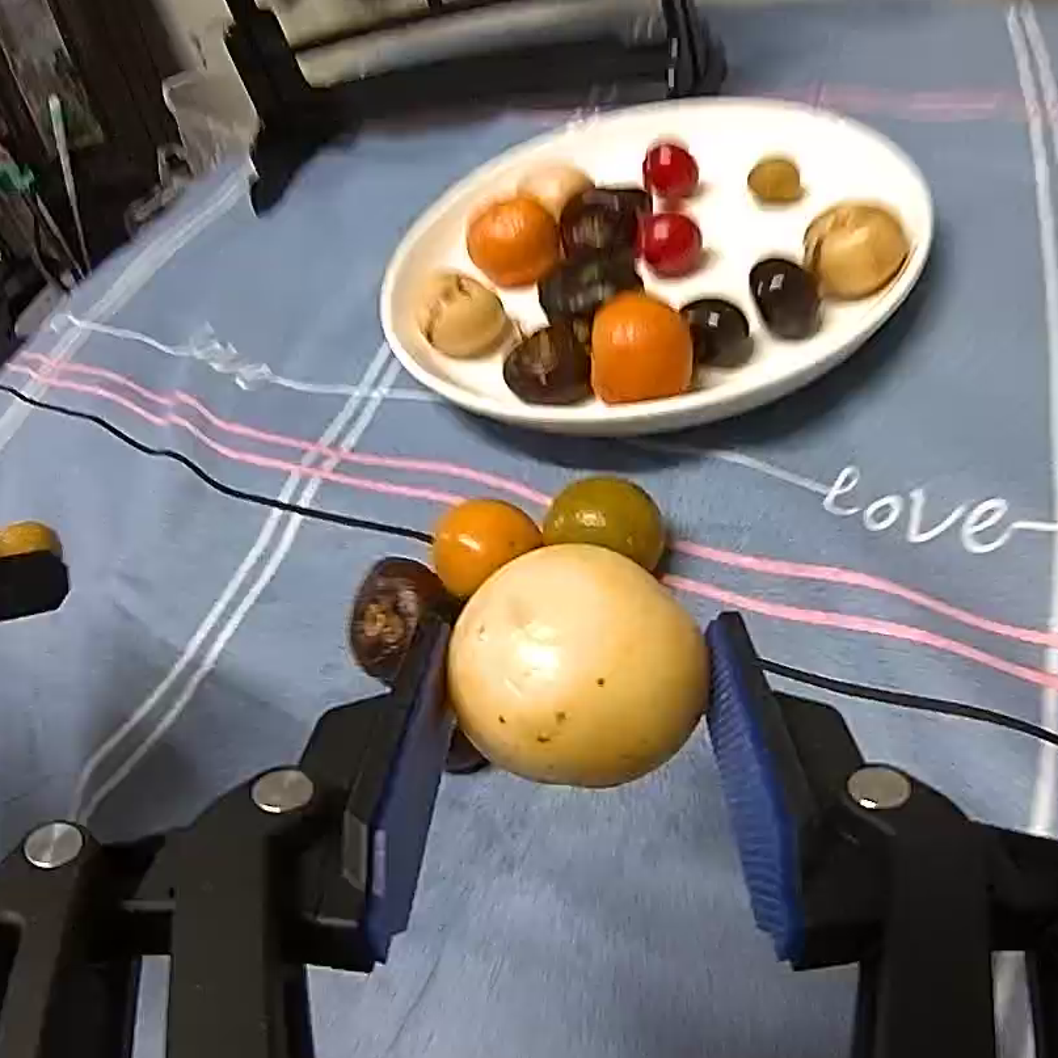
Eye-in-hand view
How does the orange fruit at (643, 337) compare with the white plate at (729, 135) in distance from the camera? Answer closer or farther.
Closer
is the orange fruit at (643, 337) more than 0.02 metres across
Yep
Looking at the larger pale yellow fruit at (577, 662), would the orange fruit at (643, 337) have to come closer to the camera or go farther from it to end up there?
Closer
Which is it for the larger pale yellow fruit at (577, 662) to reach the yellow-green fruit at (612, 514): farther from the camera, or closer to it?
Farther
To reach the white plate at (729, 135), which vertical direction in the picture must the larger pale yellow fruit at (577, 662) travel?
Up
Which direction on screen, down or up, brings the white plate at (729, 135) to the yellow-green fruit at (612, 514)?
Down
Judging by the image, which way, down or up, should the orange fruit at (643, 337) go to reach the white plate at (729, 135)?
Up
